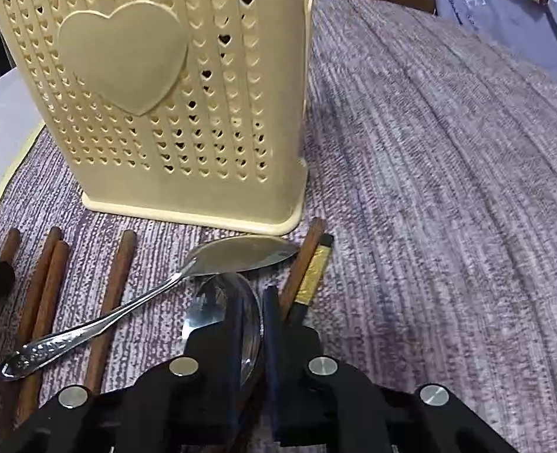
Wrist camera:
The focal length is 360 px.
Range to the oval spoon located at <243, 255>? Roughly 16.9cm.
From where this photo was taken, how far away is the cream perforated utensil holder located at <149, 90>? That's 12.5cm.
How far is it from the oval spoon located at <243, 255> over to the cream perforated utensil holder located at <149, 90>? Best guess: 8.5cm.
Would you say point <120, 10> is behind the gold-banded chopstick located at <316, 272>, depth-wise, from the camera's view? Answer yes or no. No.
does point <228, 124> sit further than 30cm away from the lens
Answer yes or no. No.
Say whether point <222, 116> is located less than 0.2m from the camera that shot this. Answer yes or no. Yes.
